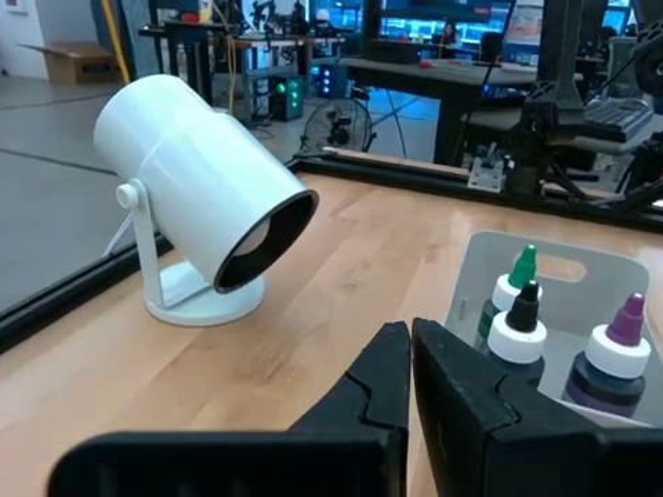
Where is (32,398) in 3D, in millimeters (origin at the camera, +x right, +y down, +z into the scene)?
(-197, 99, 307)

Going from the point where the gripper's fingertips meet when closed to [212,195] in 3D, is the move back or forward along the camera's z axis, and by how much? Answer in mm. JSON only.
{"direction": "forward", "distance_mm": 213}

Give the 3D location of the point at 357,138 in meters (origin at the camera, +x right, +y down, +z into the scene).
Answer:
(0.204, -0.855, 3.494)

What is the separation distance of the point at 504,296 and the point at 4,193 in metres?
3.200

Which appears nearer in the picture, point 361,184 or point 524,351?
point 524,351

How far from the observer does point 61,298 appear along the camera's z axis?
38.8cm

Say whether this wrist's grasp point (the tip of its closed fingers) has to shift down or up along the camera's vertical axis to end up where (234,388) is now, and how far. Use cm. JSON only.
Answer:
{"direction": "down", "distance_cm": 7.8}

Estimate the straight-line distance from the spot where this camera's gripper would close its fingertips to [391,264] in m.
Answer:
0.387

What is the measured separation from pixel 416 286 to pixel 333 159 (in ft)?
1.327

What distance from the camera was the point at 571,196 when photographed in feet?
2.198

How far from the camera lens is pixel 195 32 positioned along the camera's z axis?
3823mm

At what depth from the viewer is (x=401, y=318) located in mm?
400

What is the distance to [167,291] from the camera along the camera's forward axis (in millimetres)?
398

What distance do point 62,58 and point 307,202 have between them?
6.018 metres

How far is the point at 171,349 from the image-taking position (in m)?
0.353

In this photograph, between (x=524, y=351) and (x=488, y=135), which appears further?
(x=488, y=135)

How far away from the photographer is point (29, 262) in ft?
6.694

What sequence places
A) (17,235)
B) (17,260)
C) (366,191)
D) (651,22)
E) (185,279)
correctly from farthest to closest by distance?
(17,235), (17,260), (366,191), (651,22), (185,279)

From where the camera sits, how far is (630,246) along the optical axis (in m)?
0.561

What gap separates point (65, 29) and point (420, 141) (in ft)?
14.857

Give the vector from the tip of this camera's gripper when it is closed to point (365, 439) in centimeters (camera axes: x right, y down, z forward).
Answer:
(-1.5, -0.5, -7.3)

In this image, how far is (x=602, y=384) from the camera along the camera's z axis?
21.5cm

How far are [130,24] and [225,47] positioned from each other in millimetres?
1297

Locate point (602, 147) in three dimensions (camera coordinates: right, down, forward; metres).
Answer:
(0.529, -0.198, 0.833)

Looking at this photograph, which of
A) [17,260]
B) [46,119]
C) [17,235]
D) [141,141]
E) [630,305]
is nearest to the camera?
[630,305]

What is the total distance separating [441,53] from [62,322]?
1.168 m

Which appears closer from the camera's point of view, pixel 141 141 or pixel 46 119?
pixel 141 141
